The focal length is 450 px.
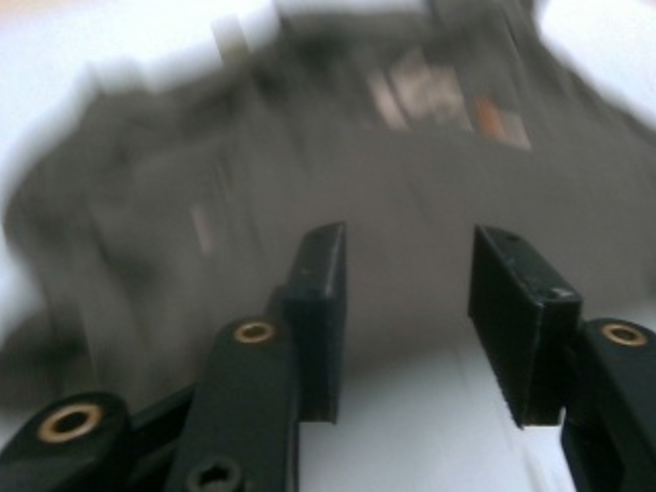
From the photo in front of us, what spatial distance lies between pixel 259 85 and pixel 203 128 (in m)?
0.042

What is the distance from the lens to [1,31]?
0.816ft

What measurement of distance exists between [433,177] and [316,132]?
0.062m

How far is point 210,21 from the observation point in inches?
10.59

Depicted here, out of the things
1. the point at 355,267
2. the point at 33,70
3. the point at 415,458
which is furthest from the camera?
the point at 33,70

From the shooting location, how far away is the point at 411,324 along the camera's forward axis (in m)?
0.169

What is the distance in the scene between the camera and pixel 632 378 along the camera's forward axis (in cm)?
5.6

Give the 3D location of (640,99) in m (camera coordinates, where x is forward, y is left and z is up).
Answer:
(0.261, -0.195, 0.092)

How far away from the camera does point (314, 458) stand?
0.466 feet

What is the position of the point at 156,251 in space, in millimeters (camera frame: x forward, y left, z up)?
(181, 67, -2)

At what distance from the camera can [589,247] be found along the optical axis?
0.638 ft

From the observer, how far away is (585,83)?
265 millimetres

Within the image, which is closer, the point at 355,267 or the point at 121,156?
the point at 355,267

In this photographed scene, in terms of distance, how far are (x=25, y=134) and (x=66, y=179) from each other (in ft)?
0.116

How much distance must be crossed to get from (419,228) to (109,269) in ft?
0.410

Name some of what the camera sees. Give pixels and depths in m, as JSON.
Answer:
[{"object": "dark shirt", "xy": [382, 154], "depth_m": 0.217}]

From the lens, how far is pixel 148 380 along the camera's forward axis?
0.148 meters

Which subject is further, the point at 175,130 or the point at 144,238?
the point at 175,130
